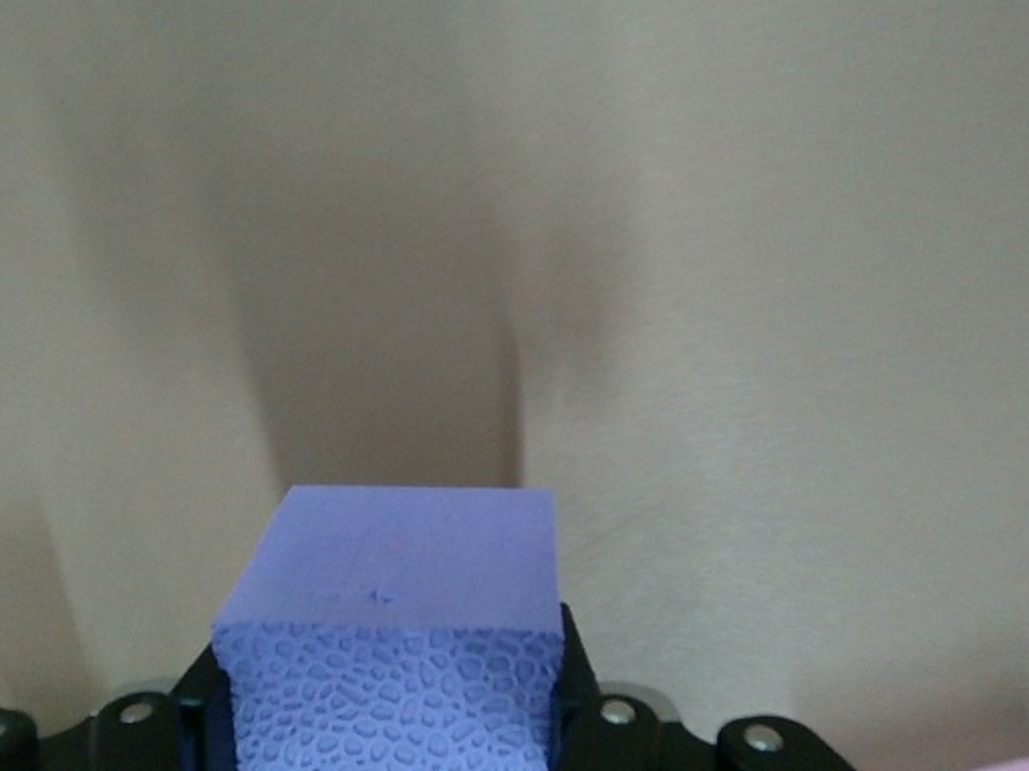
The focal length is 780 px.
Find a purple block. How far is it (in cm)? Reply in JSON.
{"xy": [389, 627], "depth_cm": 12.2}
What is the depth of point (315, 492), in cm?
17.1
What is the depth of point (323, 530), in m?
0.15
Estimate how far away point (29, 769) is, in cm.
10.7
